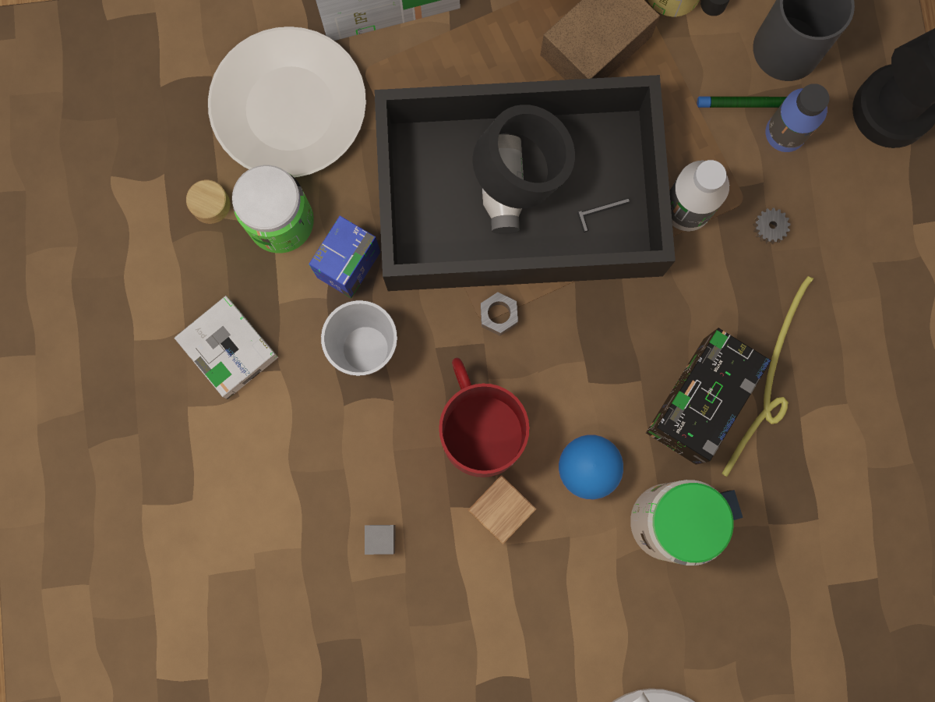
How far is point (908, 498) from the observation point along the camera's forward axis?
1.196m

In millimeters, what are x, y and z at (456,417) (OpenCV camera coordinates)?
(-11, 71, 1205)

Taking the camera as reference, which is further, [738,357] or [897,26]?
[897,26]

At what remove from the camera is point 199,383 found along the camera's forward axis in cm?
121.4

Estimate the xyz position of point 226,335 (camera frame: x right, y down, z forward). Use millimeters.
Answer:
(-255, -16, 1194)

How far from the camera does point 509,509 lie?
1.146m

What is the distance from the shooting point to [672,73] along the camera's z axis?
126.3cm

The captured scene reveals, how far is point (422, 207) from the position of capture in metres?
1.238

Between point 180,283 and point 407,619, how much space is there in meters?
0.436

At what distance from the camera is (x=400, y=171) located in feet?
4.080

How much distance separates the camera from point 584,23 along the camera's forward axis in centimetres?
121.2

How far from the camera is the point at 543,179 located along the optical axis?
1.242 m

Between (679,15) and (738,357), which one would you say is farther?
(679,15)

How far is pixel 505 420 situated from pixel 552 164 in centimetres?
27.6

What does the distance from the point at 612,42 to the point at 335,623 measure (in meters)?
0.682

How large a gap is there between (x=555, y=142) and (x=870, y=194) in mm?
360
